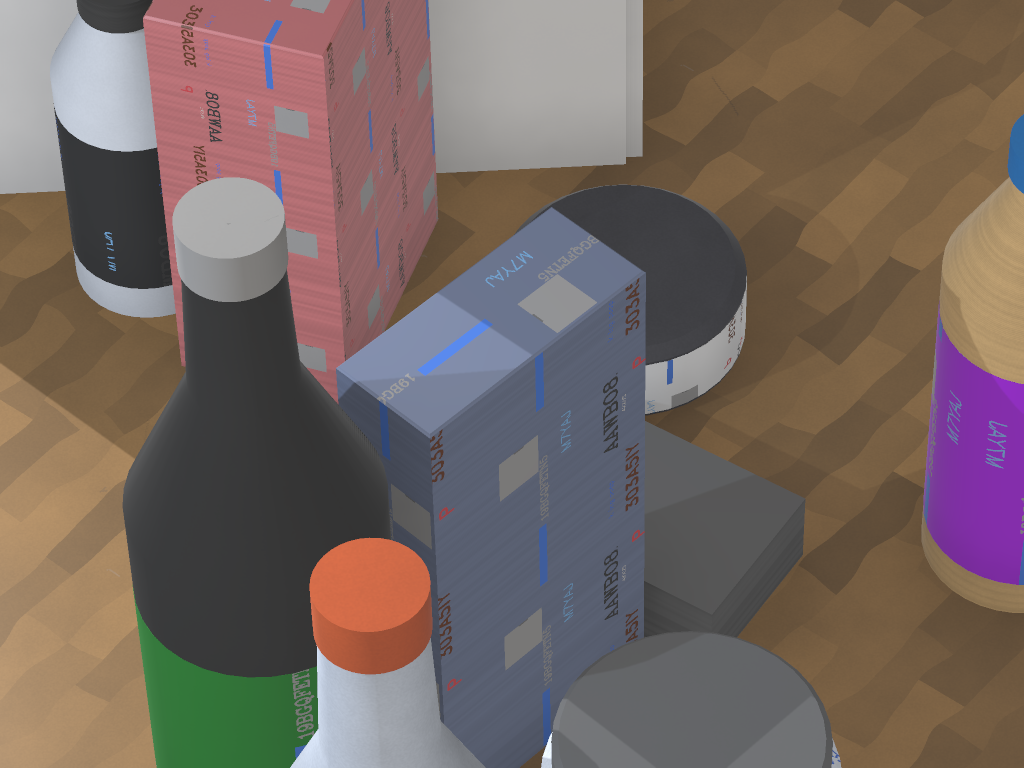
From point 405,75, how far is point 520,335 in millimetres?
229

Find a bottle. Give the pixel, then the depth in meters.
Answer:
(240,499), 1.234 meters

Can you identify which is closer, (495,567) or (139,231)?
(495,567)

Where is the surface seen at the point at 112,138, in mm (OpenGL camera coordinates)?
(-135, 83, -1504)

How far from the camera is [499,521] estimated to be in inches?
52.65

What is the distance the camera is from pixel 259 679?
4.184 ft

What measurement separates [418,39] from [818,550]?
221 millimetres

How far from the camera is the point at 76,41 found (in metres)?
1.497

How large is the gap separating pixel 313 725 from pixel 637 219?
12.39 inches

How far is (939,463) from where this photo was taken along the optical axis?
144.9 cm

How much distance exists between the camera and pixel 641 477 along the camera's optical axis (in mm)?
1390

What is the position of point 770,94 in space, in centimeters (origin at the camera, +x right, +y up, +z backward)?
(9.5, 10.7, -163.9)

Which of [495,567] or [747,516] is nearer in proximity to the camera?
[495,567]

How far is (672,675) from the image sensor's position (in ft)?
4.294

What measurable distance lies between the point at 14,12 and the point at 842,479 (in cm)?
32.9

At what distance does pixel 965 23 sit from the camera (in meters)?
1.662

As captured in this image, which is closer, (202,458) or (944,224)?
(202,458)

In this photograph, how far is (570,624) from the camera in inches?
55.46
